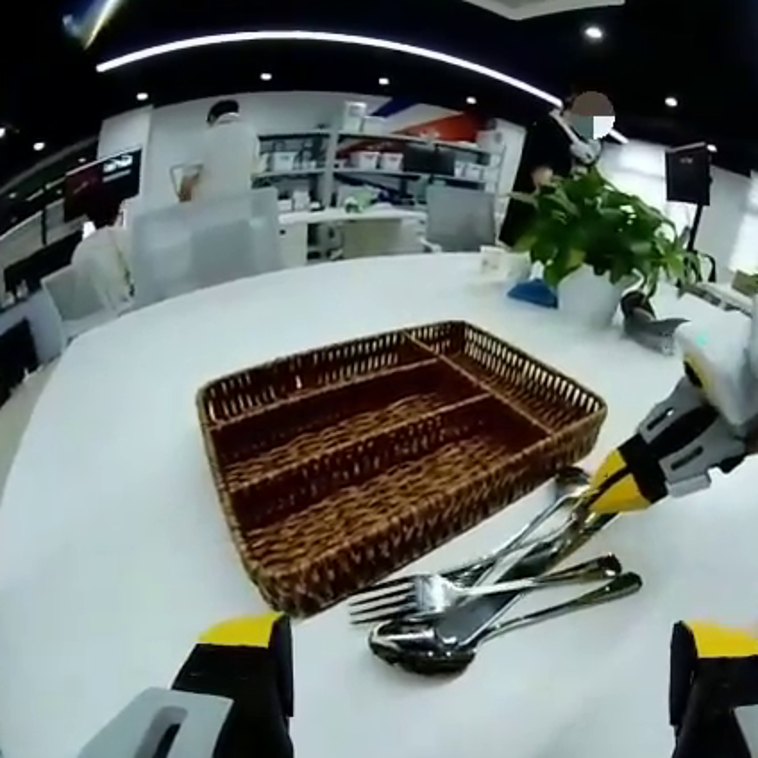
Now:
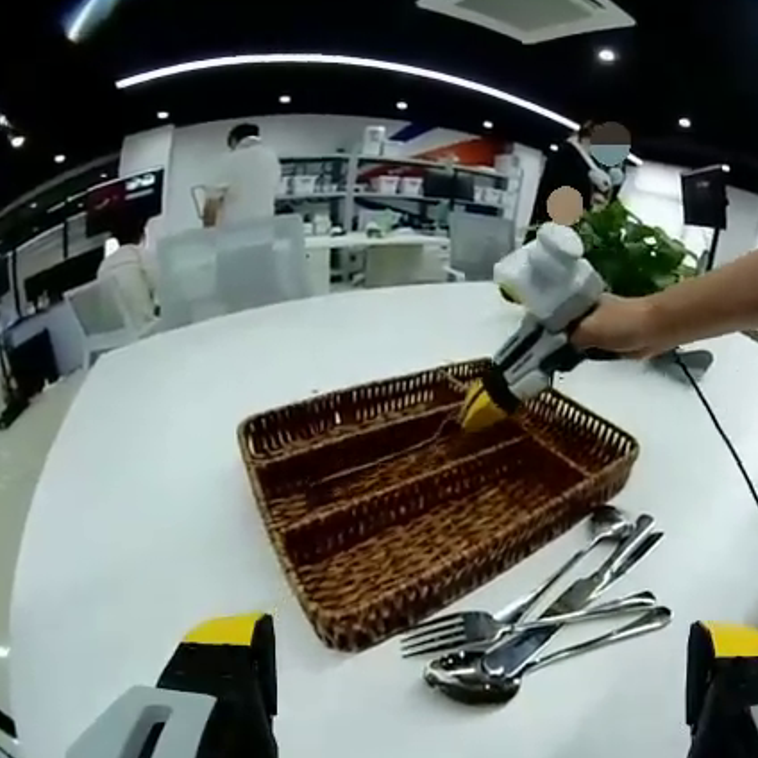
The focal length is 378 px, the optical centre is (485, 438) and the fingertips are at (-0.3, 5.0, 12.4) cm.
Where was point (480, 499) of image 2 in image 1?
[438, 460]
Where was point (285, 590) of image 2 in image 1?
[231, 551]
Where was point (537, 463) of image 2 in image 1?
[500, 425]
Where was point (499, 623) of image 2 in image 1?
[455, 587]
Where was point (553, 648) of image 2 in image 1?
[511, 614]
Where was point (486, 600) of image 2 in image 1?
[442, 564]
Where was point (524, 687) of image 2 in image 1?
[480, 656]
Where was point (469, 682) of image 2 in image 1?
[420, 650]
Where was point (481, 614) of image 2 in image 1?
[436, 578]
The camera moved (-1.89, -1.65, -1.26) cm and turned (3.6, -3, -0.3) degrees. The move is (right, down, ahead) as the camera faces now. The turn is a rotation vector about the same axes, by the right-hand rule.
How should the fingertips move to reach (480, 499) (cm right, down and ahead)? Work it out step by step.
Match in image 1: (438, 460)
Lens distortion: small
With the camera's turn undone = (438, 460) rotated by (-3.6, 3, 0.3) degrees = (458, 484)
Disparity in x = 458 - 480 = -22 px
Pixels from centre = 458 - 485 = -27 px
Depth = (focal length * move right - pixels from centre * move ahead) / disparity = (378 * (-1.89) - (-27) * (-1.26)) / (-22) = (-714.42 - 34.02) / (-22) = -748.44 / (-22) = 34.0 cm
Right of the camera = (x - centre x) * depth / focal length = (480 - 485) * 34.0 / 378 = -0.4 cm
Down from the camera = (y - centre y) * depth / focal length = (499 - 438) * 34.0 / 378 = 5.5 cm
Offset = (right, down, depth) - fingertips = (-0.4, 5.5, 34.0) - (-0.3, 5.0, 12.4) = (-0.1, 0.5, 21.6) cm
Would the fingertips close on that exact spot? no
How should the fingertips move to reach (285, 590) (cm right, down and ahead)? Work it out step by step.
Match in image 1: (231, 551)
Lens distortion: too large to triangulate
Depth ~ 23.7 cm
Right of the camera ~ -14.9 cm
Down from the camera ~ 11.3 cm
Offset = (right, down, depth) - fingertips = (-14.9, 11.3, 23.7) - (-0.3, 5.0, 12.4) = (-14.6, 6.3, 11.3) cm
Would the fingertips close on that exact spot? no
